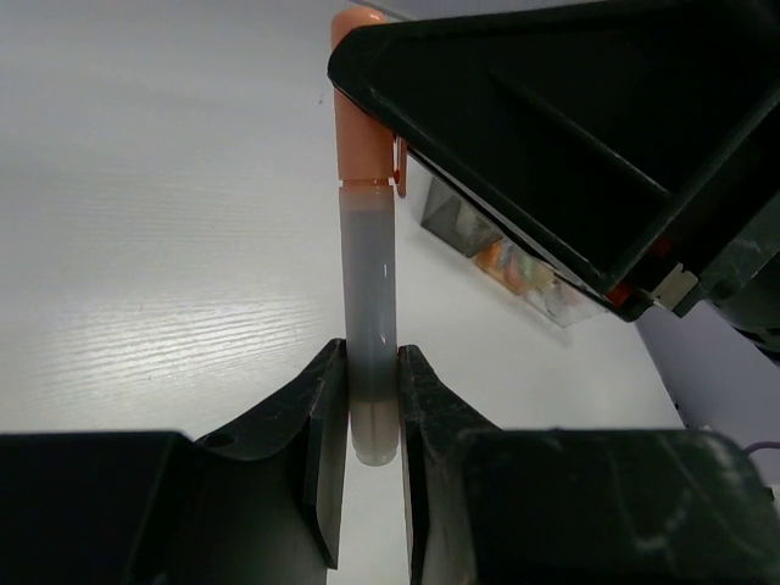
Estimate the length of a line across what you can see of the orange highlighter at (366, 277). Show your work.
Physical span ≈ 1.3 cm
Opposite edges: (342, 278), (393, 276)
Span in the image = √((393 - 342)² + (278 - 276)²) = 51 px
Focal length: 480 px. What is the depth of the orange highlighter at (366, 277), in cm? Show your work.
Distance from the camera = focal length · physical span / span in the image = 480 · 1.3 / 51 = 12.2 cm
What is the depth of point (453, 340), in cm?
47.3
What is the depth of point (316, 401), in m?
0.095
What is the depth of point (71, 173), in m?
0.319
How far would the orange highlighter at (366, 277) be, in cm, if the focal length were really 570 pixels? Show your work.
Distance from the camera = focal length · physical span / span in the image = 570 · 1.3 / 51 = 14.5 cm
